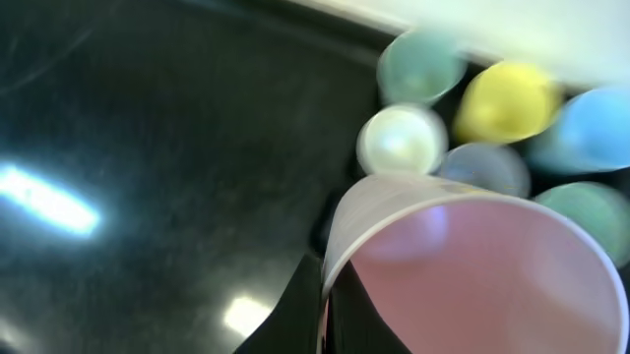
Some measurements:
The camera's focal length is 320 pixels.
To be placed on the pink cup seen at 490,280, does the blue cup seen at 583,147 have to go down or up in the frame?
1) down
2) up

1

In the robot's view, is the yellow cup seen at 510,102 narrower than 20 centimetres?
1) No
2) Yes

2

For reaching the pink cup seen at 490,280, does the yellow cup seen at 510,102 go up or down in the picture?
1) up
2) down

2

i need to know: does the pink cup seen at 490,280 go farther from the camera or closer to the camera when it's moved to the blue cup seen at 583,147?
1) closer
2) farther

2

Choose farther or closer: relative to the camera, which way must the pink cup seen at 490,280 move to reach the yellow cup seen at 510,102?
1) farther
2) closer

1

